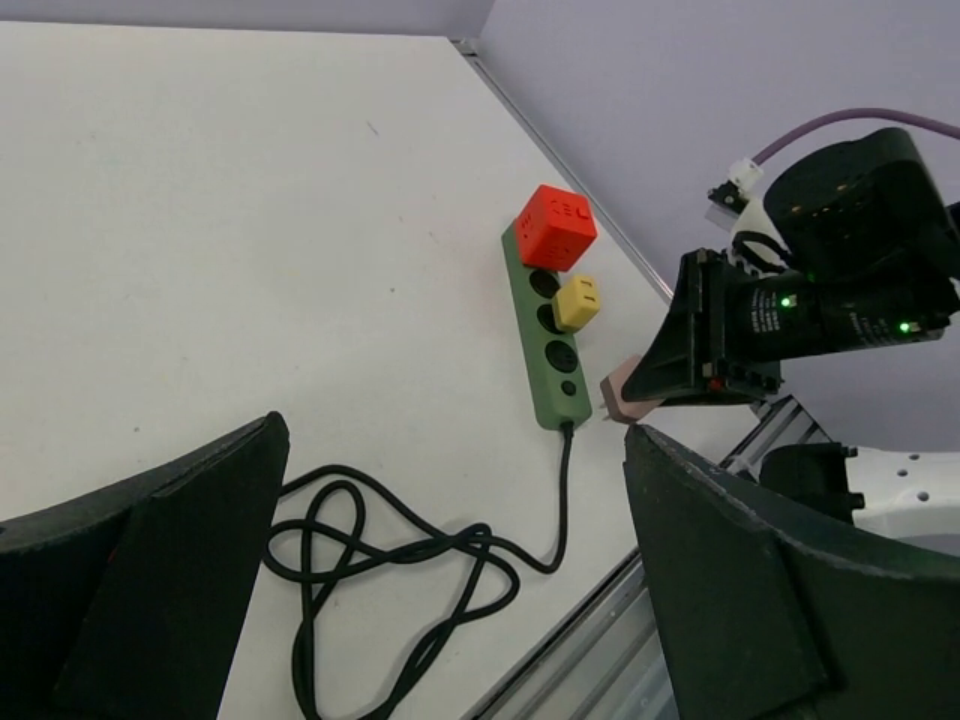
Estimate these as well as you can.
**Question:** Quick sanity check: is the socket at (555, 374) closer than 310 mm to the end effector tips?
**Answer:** no

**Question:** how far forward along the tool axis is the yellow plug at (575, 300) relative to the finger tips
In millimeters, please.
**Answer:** About 318 mm along the axis.

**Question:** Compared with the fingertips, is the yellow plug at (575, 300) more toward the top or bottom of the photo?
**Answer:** The yellow plug at (575, 300) is closer to the top edge than the fingertips.

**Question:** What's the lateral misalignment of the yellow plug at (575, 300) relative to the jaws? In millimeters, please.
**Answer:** Just about 93 mm right.

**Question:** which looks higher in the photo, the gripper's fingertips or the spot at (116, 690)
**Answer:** In the photo, the gripper's fingertips appear higher than the spot at (116, 690).

